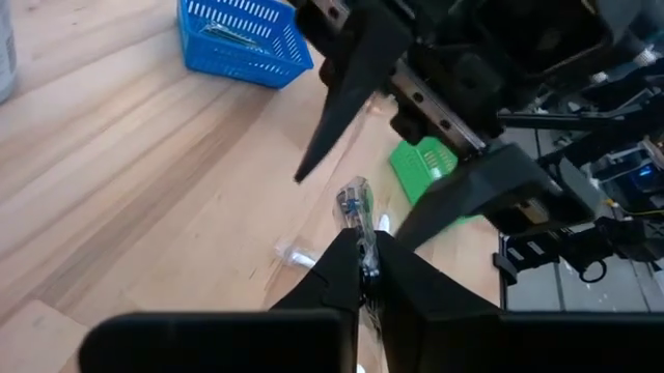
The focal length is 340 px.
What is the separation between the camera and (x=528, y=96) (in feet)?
0.517

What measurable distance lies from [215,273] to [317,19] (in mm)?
216

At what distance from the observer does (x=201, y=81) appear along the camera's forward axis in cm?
37.8

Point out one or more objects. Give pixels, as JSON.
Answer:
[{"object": "clear wrapper", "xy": [354, 201]}]

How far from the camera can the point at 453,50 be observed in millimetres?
157

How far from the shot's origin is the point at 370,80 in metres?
0.145

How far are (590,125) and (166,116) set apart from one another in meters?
0.631

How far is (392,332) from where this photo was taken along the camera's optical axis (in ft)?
0.249

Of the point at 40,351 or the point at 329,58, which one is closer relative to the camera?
the point at 329,58

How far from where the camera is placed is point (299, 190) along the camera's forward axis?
385 millimetres

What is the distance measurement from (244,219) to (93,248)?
122mm

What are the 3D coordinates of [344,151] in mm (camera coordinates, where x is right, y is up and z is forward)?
(14, 52, 467)

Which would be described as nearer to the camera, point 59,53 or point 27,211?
point 27,211

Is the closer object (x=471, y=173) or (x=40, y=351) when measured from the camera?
(x=471, y=173)

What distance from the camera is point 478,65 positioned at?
0.519 feet

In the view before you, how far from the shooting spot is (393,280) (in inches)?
2.88

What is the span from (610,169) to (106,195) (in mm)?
5643

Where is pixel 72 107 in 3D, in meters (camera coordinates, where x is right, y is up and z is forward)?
(-0.223, 0.070, 0.282)
